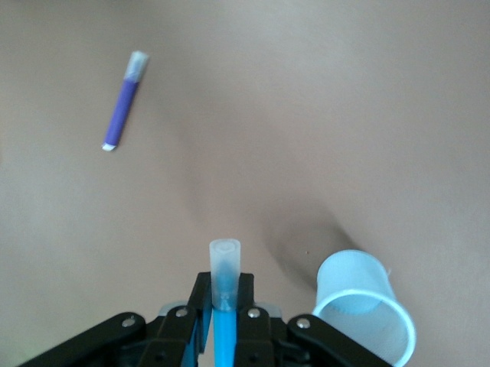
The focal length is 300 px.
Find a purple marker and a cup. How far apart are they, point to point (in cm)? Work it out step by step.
Purple marker: at (138, 60), depth ≈ 36.4 cm
Cup: at (356, 300), depth ≈ 35.3 cm
Difference in the image plane ≈ 39.4 cm
Depth difference = 36.4 - 35.3 = 1.1 cm
Total distance = √(difference in the image plane² + depth difference²) = √(39.4² + 1.1²) = 39.4 cm
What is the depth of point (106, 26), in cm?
37.5
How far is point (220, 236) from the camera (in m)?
0.387
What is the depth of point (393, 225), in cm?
33.1
